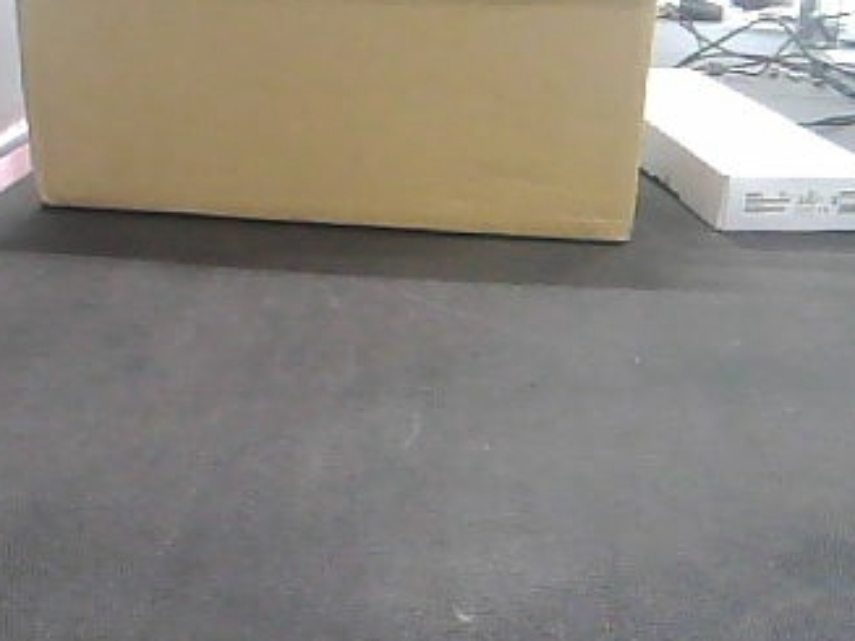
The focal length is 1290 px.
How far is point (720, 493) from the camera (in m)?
0.578
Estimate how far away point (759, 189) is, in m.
1.016
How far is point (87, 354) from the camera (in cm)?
70.7
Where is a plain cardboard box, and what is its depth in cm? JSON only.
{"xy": [333, 53], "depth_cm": 93.0}
